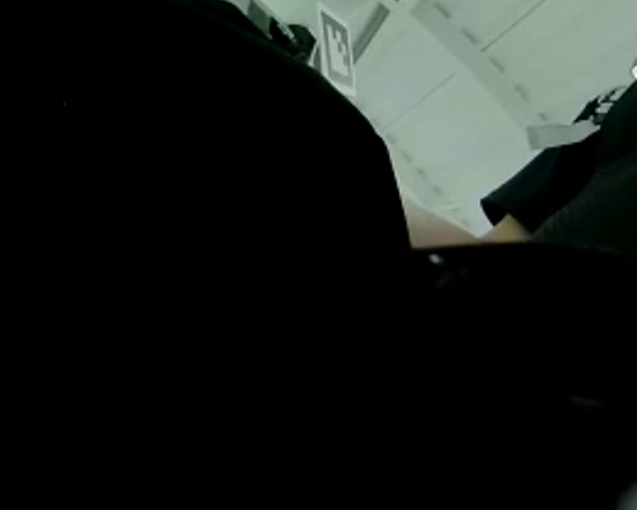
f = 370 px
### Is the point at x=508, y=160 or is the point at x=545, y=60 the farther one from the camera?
point at x=508, y=160

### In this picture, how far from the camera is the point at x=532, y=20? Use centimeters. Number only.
173

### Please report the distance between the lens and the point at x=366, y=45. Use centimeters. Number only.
250

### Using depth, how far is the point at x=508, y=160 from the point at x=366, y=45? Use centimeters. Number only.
136

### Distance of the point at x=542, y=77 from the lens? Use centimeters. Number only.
202

